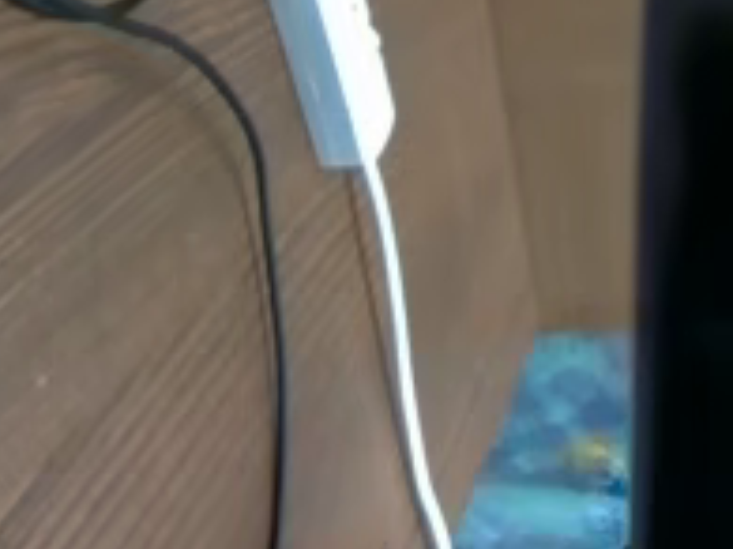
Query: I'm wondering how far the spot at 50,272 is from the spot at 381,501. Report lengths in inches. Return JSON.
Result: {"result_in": 11.7}
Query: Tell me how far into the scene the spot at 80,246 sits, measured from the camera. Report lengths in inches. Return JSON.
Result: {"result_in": 16.9}
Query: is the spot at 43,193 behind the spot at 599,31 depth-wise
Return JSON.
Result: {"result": false}
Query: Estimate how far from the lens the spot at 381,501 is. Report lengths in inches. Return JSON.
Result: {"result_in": 26.1}
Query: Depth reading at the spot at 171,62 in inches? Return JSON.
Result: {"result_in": 19.2}
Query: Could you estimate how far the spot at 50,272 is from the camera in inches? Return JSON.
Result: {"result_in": 16.3}
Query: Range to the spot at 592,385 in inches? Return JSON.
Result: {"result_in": 41.3}
